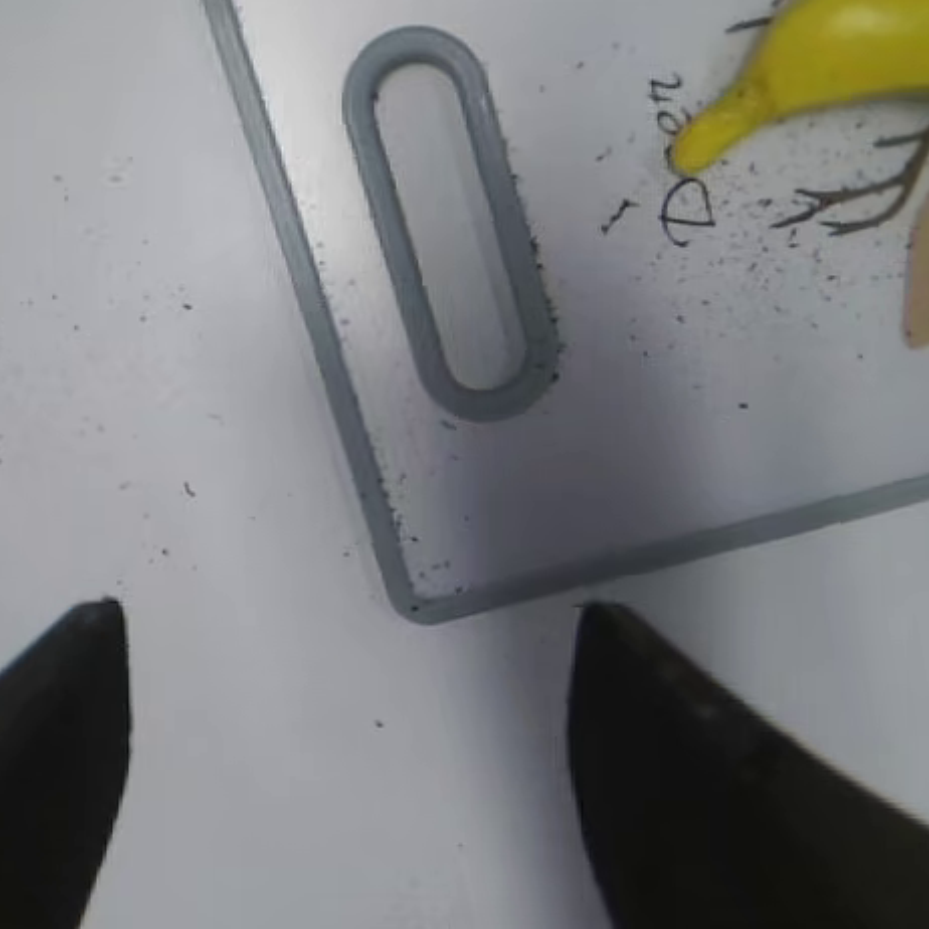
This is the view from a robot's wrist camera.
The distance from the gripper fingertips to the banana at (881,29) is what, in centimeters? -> roughly 21.2 cm
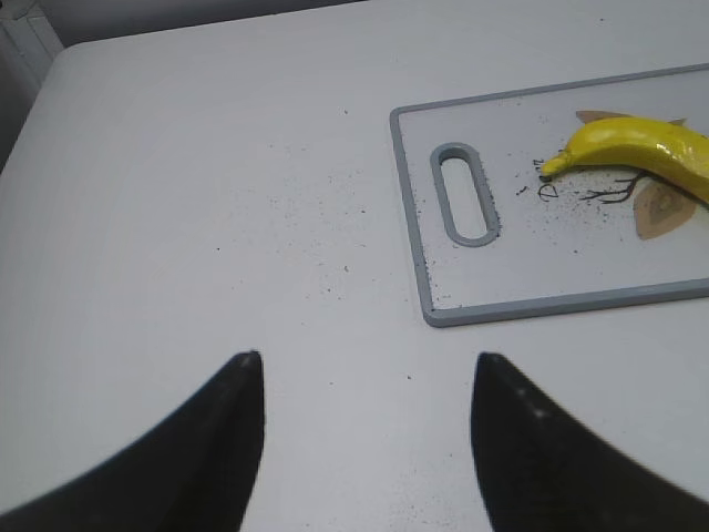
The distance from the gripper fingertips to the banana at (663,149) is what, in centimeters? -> roughly 37.0 cm
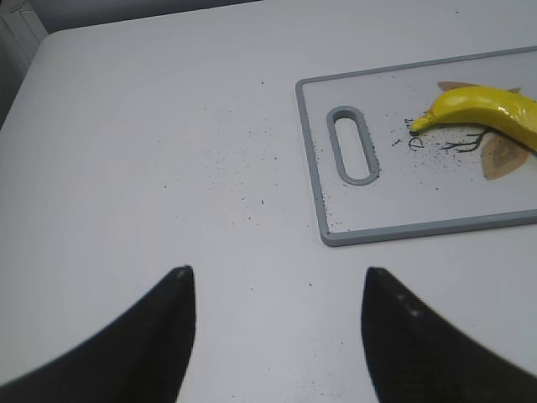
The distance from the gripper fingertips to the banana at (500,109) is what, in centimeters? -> roughly 36.9 cm
